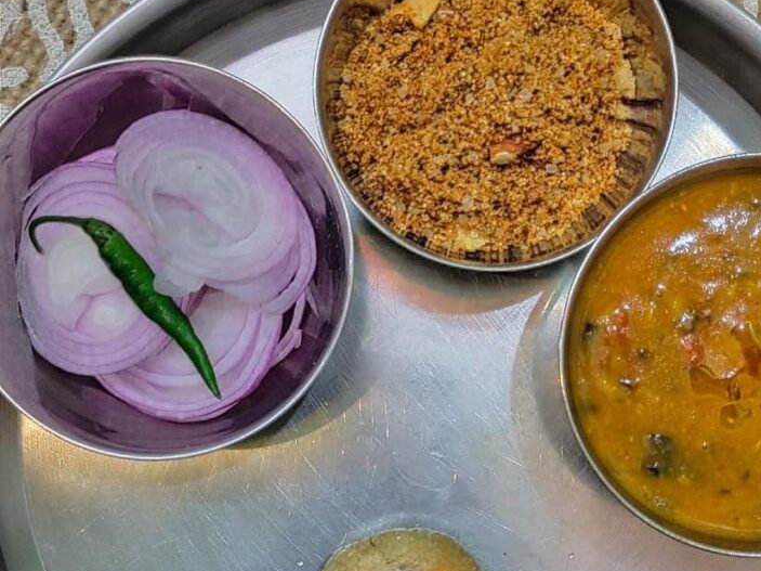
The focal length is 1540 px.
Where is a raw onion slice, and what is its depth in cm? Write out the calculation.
Position in the image: (82, 278)
Opposite edges: (64, 165), (95, 374)
Span in pixels = sqrt((95 - 64)^2 + (374 - 165)^2) = 211 px
Actual span ≈ 6.1 cm
Distance from the camera = focal length * actual span / span in pixels = 1540 * 6.1 / 211 = 44.5 cm
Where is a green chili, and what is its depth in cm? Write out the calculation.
Position in the image: (139, 288)
Opposite edges: (67, 216), (221, 397)
Span in pixels = sqrt((221 - 67)^2 + (397 - 216)^2) = 238 px
Actual span ≈ 6.8 cm
Distance from the camera = focal length * actual span / span in pixels = 1540 * 6.8 / 238 = 44.0 cm
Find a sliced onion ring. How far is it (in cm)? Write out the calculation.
Position in the image: (217, 207)
Opposite edges: (132, 126), (298, 292)
Span in pixels = sqrt((298 - 132)^2 + (292 - 126)^2) = 235 px
Actual span ≈ 6.8 cm
Distance from the camera = focal length * actual span / span in pixels = 1540 * 6.8 / 235 = 44.6 cm
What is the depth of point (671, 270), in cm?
44.5
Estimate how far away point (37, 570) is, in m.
0.481
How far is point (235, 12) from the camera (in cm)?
47.7
